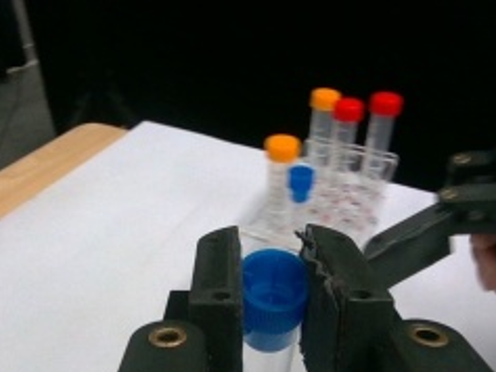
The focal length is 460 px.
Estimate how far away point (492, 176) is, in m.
0.197
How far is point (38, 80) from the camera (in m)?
2.291
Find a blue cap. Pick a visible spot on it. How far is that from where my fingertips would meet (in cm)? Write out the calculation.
Where the fingertips would meet: pixel (269, 277), depth ≈ 11.2 cm
Blue cap: pixel (275, 283), depth ≈ 9.3 cm
Ahead = object depth - fingertip depth = 9.3 - 11.2 = -1.9 cm
Right of the fingertips ≈ -0.1 cm
Down from the fingertips ≈ 0.0 cm
Straight-line distance = sqrt(ahead^2 + right^2 + down^2) = sqrt((-1.9)^2 + (-0.1)^2 + 0.0^2) = 1.9 cm
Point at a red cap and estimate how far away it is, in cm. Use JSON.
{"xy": [386, 101], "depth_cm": 34.2}
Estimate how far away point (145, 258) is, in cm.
38.9
